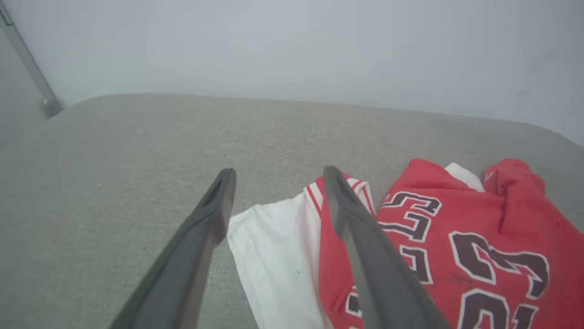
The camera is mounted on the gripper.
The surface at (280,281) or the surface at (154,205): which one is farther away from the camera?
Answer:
surface at (154,205)
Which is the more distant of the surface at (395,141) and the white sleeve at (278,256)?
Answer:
surface at (395,141)
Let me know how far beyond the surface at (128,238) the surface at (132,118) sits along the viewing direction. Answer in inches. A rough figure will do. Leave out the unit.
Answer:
6
